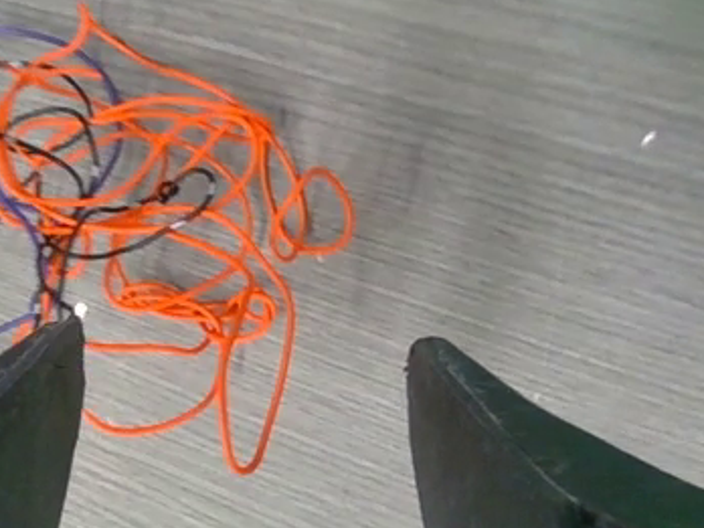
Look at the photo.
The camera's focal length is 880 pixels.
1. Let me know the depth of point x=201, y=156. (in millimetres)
Roughly 254 mm from the viewpoint.
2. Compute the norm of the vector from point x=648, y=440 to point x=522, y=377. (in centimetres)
I get 3.5 cm.
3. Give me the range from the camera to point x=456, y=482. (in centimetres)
Close to 11.3 cm.
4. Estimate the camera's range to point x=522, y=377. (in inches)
9.6 in, roughly.
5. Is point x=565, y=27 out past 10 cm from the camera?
yes
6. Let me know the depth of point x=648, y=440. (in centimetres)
The camera is 23.8 cm from point x=648, y=440.
